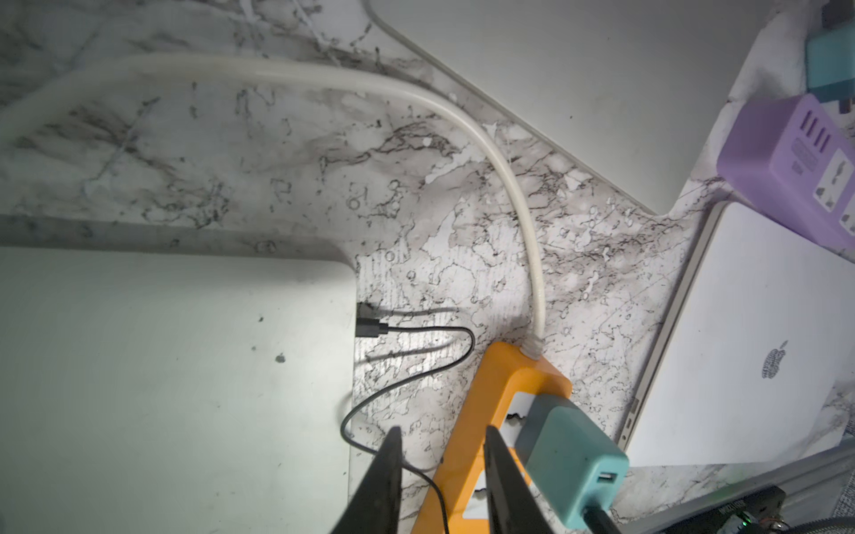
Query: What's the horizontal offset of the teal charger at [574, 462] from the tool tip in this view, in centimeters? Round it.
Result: It's 7 centimeters to the right.
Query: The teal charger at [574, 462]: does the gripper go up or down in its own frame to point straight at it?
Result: You'd move down.
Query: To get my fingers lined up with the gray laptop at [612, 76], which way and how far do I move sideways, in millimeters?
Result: Approximately 94 millimeters to the right.
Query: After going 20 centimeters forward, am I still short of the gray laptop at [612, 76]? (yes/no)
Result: no
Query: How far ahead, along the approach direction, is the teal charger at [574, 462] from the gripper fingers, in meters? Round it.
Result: 0.03 meters from the fingertips.
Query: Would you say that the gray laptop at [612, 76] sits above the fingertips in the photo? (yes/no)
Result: Yes.
